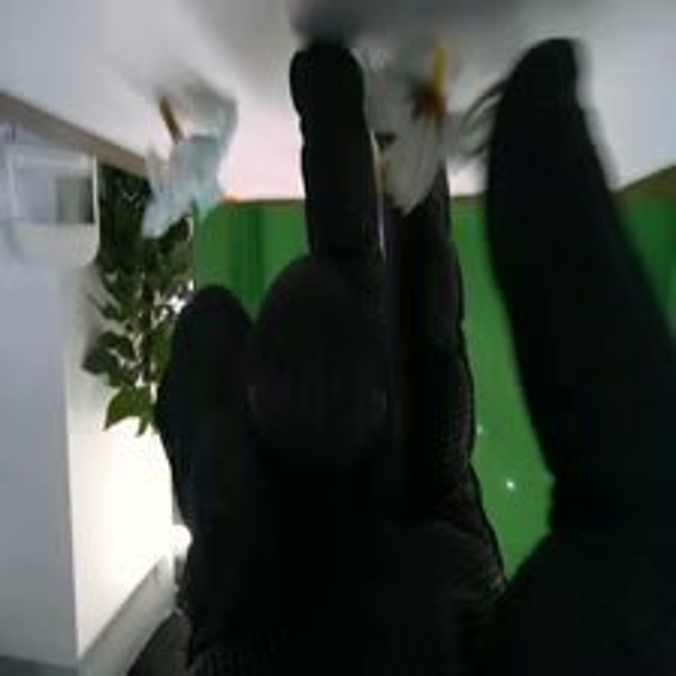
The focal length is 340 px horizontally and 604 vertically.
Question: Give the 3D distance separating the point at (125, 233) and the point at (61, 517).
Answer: Straight-line distance, the point at (125, 233) to the point at (61, 517): 113.5 cm.

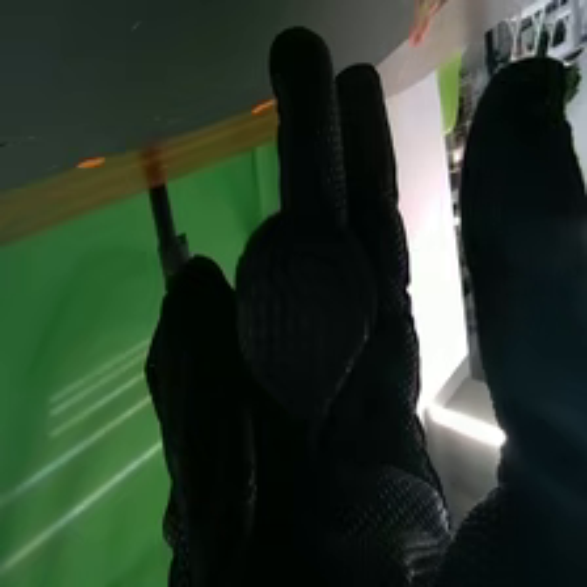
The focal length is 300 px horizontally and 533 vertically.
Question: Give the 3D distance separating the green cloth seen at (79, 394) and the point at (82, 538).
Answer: Straight-line distance, the green cloth seen at (79, 394) to the point at (82, 538): 26.7 cm.

